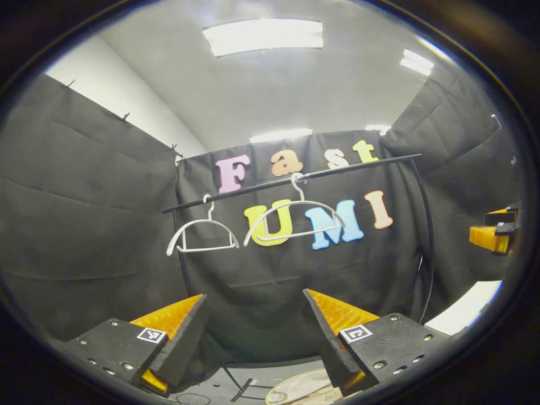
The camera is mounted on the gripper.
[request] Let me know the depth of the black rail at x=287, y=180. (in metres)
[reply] 0.531 metres
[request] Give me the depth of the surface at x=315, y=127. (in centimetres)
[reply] 287.7 centimetres
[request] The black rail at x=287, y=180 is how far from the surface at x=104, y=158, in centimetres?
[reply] 95.2 centimetres
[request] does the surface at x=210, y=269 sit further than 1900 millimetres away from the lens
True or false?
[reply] False
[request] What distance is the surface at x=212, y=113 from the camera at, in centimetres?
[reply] 229.8 centimetres
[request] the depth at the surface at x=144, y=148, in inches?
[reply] 40.7 inches
